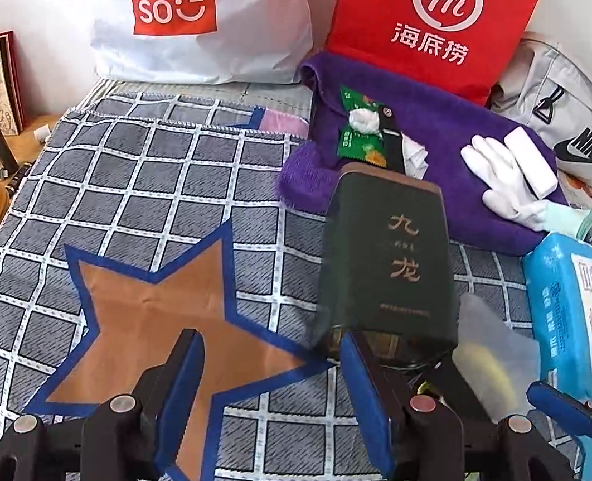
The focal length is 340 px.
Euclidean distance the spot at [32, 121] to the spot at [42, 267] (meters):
0.541
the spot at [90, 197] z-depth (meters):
0.248
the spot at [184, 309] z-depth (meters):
0.215
